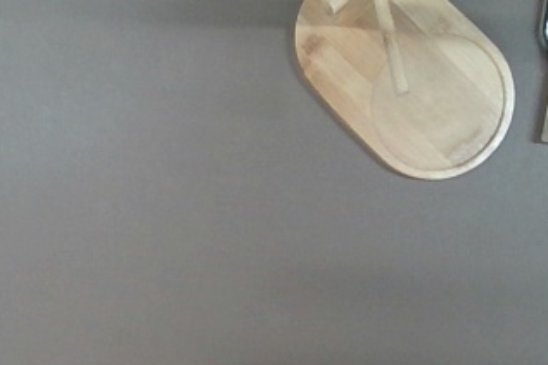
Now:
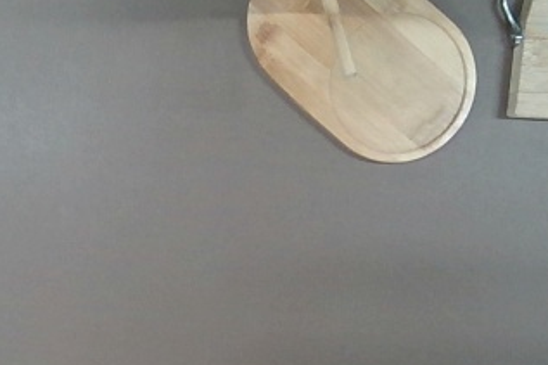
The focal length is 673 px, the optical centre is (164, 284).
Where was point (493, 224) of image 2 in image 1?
[520, 245]
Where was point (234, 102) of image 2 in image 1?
[276, 111]
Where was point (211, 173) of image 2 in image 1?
[249, 179]
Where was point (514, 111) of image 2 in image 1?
out of view
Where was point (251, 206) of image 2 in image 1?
[286, 213]
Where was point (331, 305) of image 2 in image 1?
[357, 315]
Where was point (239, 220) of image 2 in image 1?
[273, 226]
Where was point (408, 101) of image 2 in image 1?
[447, 120]
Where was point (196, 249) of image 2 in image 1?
[229, 252]
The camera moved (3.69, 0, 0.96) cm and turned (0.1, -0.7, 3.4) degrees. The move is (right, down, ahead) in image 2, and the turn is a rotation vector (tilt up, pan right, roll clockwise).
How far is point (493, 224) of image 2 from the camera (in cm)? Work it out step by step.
Match in image 1: (520, 245)
Lens distortion: small
Corrected for the turn = (520, 245) rotated by (-0.1, 0.7, -3.4) degrees = (528, 225)
Parallax in x = 528 - 493 = 35 px
Pixels from centre = 528 - 164 = 364 px
Depth = (focal length × move right - pixels from centre × move ahead) / parallax = (673 × 3.69 - 364 × 0.96) / 35 = (2483.37 - 349.44) / 35 = 2133.93 / 35 = 61.0 cm
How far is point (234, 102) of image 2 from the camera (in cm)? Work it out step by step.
Match in image 1: (276, 111)
Lens distortion: small
Corrected for the turn = (276, 111) rotated by (-0.1, 0.7, -3.4) degrees = (274, 105)
Parallax in x = 274 - 234 = 40 px
Pixels from centre = 274 - 164 = 110 px
Depth = (focal length × move right - pixels from centre × move ahead) / parallax = (673 × 3.69 - 110 × 0.96) / 40 = (2483.37 - 105.6) / 40 = 2377.77 / 40 = 59.4 cm
